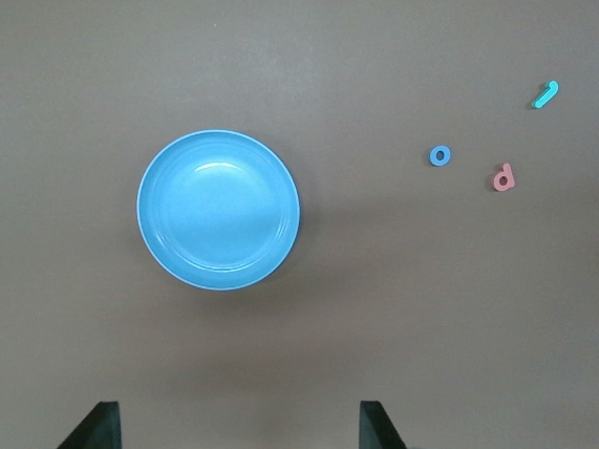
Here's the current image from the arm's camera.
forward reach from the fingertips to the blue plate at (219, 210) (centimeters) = 35.9
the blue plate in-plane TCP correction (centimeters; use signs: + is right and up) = -4.9, 8.9
